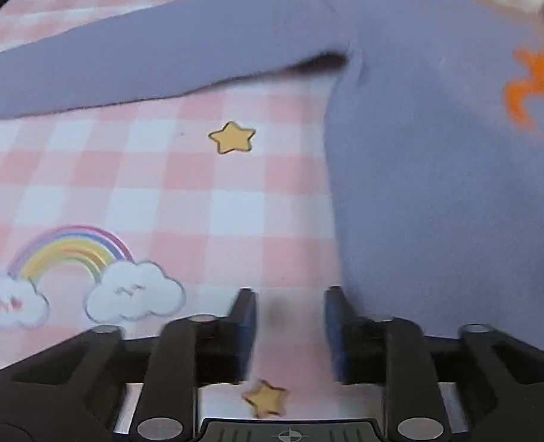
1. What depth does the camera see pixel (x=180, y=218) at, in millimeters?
213
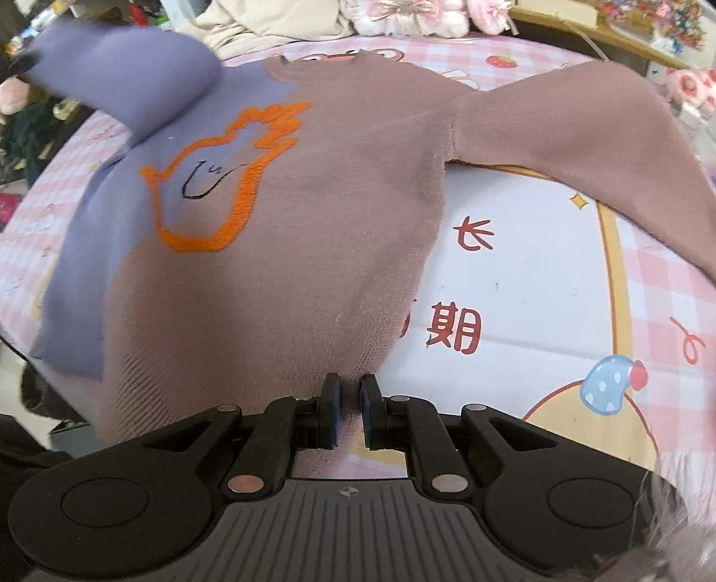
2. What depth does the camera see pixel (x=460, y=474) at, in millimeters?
58
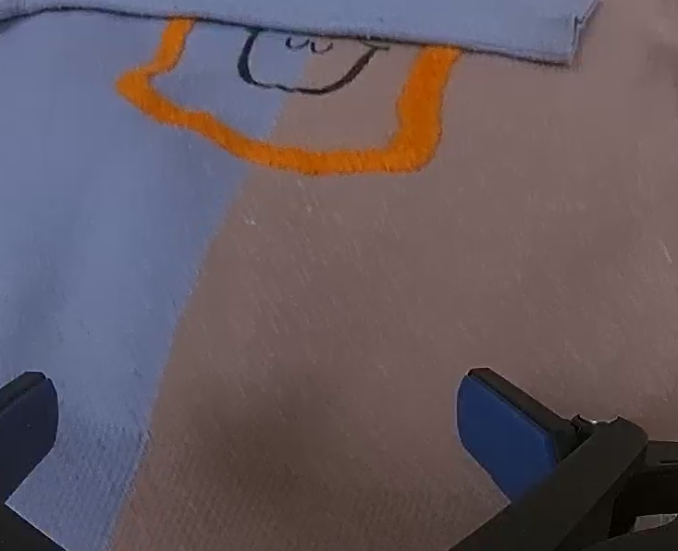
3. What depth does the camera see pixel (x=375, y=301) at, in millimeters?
222
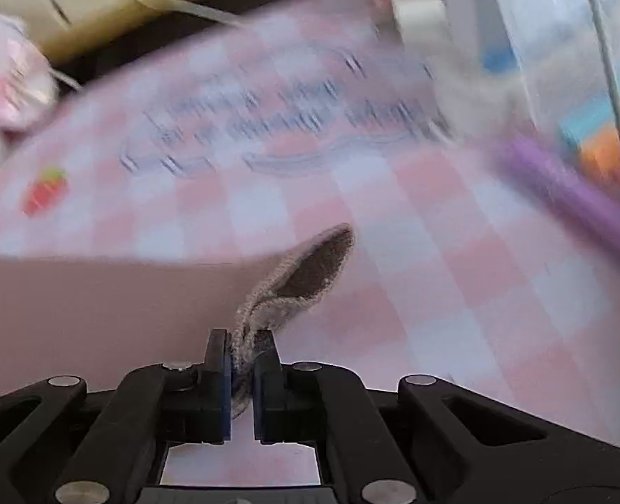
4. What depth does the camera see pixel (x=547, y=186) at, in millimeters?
202
